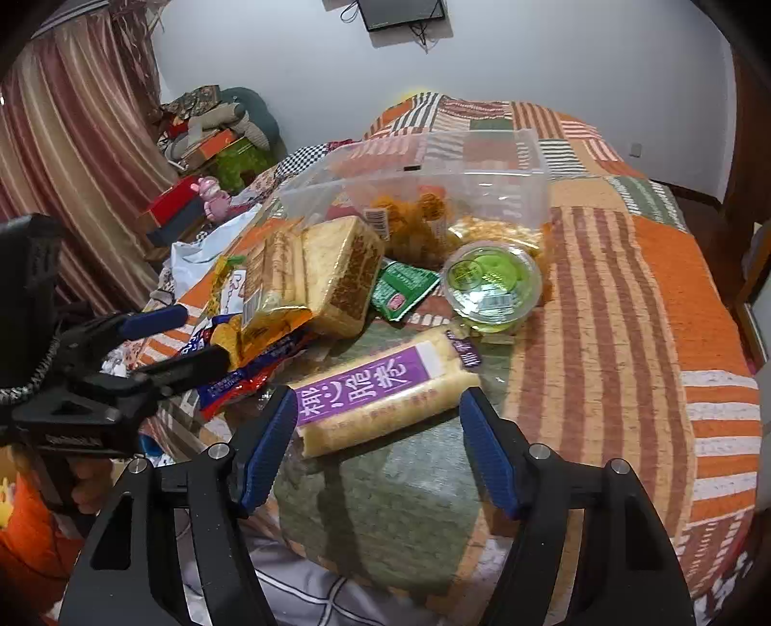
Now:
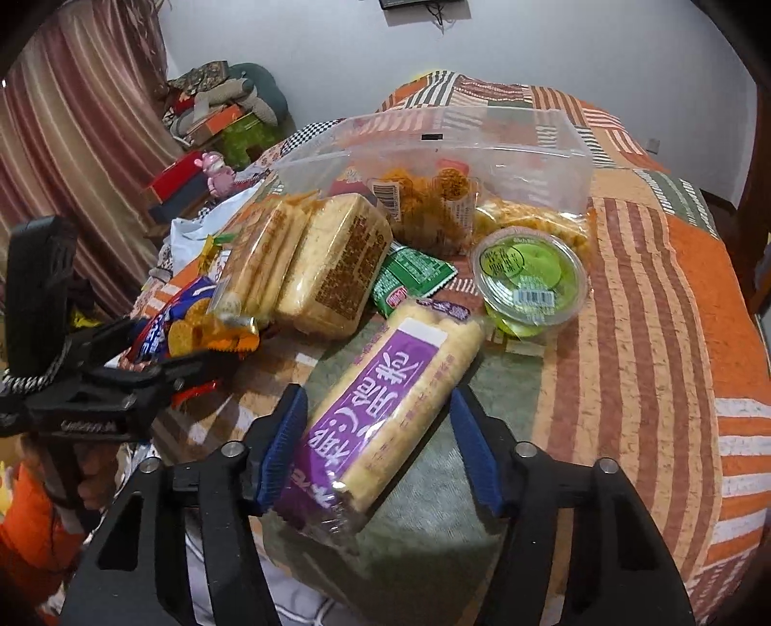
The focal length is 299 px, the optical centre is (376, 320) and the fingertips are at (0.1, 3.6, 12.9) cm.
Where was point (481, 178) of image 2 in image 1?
[456, 199]
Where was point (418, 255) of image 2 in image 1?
[407, 267]
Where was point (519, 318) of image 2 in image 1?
[483, 320]
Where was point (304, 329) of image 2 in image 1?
[321, 329]
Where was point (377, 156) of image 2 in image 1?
[366, 185]
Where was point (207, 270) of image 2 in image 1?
[221, 287]
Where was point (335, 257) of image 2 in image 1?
[343, 268]
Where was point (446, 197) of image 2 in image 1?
[427, 218]
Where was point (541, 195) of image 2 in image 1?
[514, 208]
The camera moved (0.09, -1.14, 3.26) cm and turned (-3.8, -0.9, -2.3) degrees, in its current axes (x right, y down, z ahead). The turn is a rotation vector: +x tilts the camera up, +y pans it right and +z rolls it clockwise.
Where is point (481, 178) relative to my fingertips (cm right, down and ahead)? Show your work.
Same point in image 1: (456, 199)
Lens distortion: too large to triangulate
Estimated depth ≈ 16.3 cm
Right of the camera ≈ 6.5 cm
Down from the camera ≈ -8.9 cm
From the fingertips = (right, down, depth) − fingertips = (6.5, -8.9, 16.3) − (0.1, 3.6, 12.9) = (6.4, -12.5, 3.4) cm
If I closed now, would that point be between the fingertips? no
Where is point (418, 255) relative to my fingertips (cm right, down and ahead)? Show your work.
Same point in image 1: (407, 267)
Lens distortion: small
With the camera's turn undone = (407, 267) rotated by (3.8, 0.9, 2.3) degrees = (415, 248)
Disparity in y = 248 − 255 = -7 px, too small to triangulate
Estimated depth ≈ 18.0 cm
Right of the camera = (x − centre x) × depth / focal length = (418 − 376) × 18.0 / 299 = 2.5 cm
Down from the camera = (y − centre y) × depth / focal length = (255 − 320) × 18.0 / 299 = -3.9 cm
From the fingertips = (right, down, depth) − fingertips = (2.5, -3.9, 18.0) − (0.1, 3.6, 12.9) = (2.4, -7.5, 5.1) cm
If I closed now, would that point be between the fingertips? no
